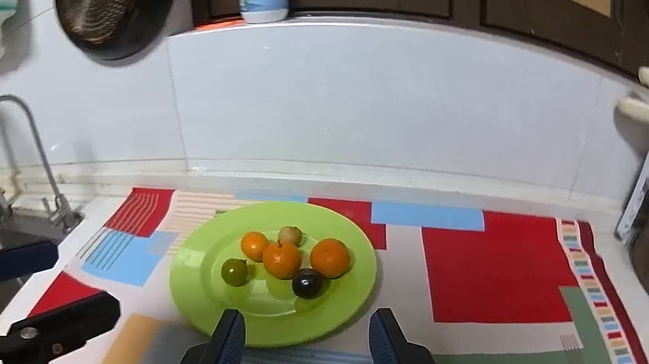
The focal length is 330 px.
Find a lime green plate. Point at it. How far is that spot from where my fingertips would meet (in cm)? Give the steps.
Where the fingertips would meet: pixel (309, 319), depth ≈ 12.9 cm
Lime green plate: pixel (279, 317), depth ≈ 30.2 cm
Forward = object depth - fingertip depth = 30.2 - 12.9 = 17.3 cm
Right of the fingertips ≈ -2.7 cm
Down from the fingertips ≈ 4.8 cm
Straight-line distance = √(forward² + right² + down²) = √(17.3² + (-2.7)² + 4.8²) = 18.2 cm
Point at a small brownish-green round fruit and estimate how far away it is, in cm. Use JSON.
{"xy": [234, 271], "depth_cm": 33.0}
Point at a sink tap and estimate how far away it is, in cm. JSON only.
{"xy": [63, 218], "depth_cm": 45.3}
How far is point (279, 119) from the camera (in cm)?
41.4
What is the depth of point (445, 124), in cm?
37.8
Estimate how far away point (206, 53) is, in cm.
36.9
